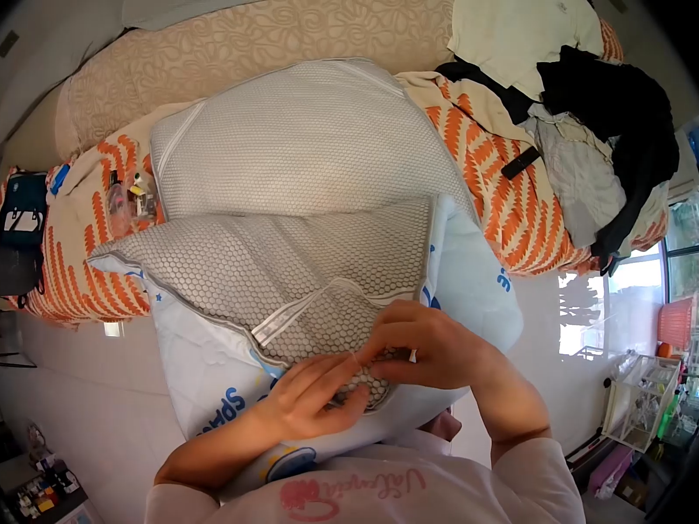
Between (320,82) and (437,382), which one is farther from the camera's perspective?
(320,82)

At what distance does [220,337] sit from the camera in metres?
0.306

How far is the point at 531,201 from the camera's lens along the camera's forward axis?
628 millimetres

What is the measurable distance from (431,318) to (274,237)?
28.9 cm

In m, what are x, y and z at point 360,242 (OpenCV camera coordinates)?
(0.018, -0.031, 0.414)

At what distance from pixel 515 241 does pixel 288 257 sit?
0.607 m

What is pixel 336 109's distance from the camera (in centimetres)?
54.7

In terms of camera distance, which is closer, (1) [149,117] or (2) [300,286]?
(2) [300,286]

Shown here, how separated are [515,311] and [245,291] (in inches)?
18.74

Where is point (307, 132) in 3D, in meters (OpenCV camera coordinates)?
(-0.088, -0.286, 0.537)

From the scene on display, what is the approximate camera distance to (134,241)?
0.984 feet

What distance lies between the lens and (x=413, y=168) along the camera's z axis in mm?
546

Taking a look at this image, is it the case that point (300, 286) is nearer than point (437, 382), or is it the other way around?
point (437, 382)

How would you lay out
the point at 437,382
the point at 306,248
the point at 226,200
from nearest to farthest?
the point at 437,382, the point at 306,248, the point at 226,200

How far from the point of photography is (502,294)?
0.444 m

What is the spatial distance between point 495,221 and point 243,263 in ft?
1.857

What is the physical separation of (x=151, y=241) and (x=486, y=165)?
2.475 feet

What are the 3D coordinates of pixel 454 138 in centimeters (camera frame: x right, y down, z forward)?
(26.6, -30.6, 58.0)

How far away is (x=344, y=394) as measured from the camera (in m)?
0.247

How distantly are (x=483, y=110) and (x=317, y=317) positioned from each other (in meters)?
0.742

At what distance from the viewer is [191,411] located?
328mm

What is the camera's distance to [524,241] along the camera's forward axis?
25.03 inches

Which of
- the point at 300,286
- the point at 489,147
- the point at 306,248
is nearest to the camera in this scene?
the point at 300,286
